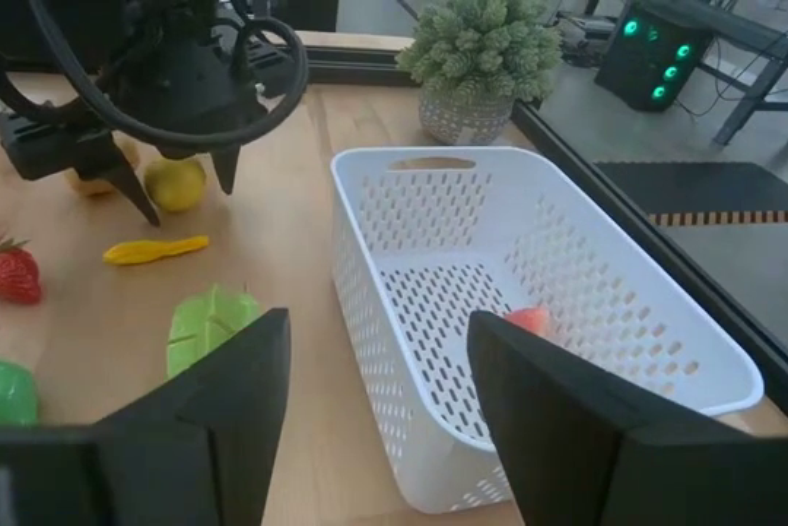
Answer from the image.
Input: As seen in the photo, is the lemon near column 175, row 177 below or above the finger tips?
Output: above
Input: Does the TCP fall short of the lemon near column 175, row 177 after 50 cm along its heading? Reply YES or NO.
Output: NO
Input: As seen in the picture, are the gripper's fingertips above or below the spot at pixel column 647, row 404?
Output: above
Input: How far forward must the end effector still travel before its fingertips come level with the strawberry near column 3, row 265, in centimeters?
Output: 15.6 cm
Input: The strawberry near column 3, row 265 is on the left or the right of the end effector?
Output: left
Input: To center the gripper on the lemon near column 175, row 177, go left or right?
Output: left
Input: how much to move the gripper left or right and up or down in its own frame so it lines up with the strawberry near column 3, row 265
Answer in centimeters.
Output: left 20.0 cm, then down 4.2 cm
